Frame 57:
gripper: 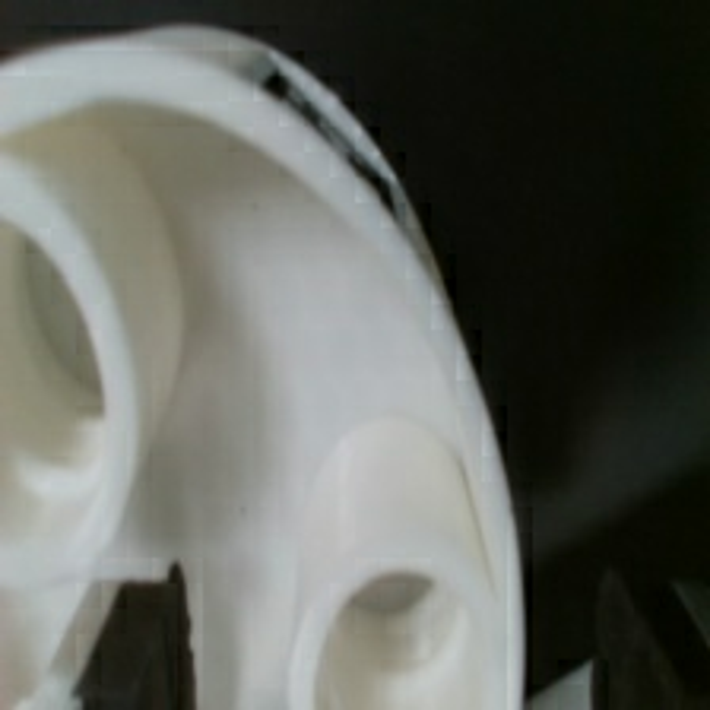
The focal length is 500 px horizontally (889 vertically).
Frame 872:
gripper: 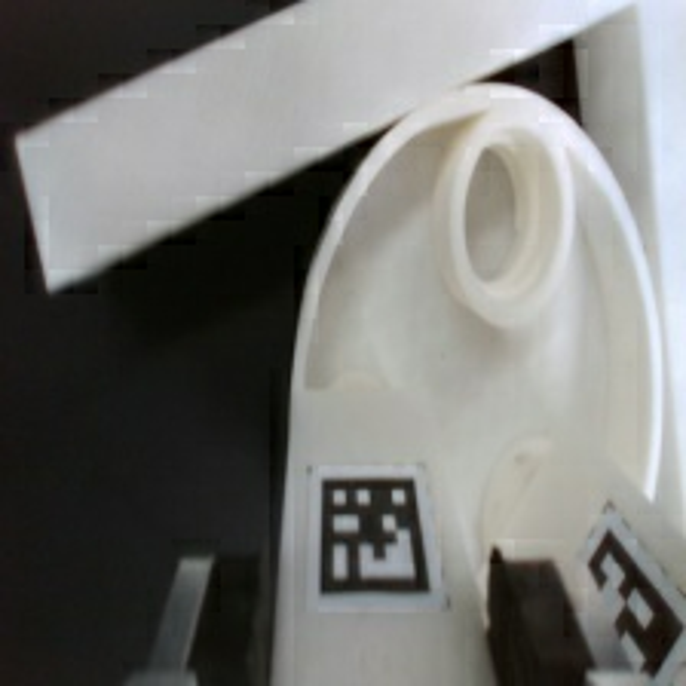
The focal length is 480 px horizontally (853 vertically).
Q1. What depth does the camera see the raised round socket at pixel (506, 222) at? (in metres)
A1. approximately 0.154m

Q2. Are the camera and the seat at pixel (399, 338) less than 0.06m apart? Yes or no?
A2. no

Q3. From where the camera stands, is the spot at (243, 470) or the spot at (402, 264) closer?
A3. the spot at (402, 264)

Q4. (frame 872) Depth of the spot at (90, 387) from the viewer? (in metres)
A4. approximately 0.148m

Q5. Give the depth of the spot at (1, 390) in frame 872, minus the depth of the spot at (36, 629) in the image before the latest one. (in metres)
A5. 0.048m

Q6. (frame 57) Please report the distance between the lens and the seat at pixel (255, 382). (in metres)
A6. approximately 0.087m

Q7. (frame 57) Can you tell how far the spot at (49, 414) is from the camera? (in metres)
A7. approximately 0.082m

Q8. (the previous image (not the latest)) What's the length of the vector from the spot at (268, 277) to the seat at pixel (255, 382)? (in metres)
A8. approximately 0.012m

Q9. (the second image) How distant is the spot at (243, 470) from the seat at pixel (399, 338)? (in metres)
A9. approximately 0.058m

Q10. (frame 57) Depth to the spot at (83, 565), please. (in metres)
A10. approximately 0.069m

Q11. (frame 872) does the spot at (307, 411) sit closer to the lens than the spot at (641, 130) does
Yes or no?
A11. yes

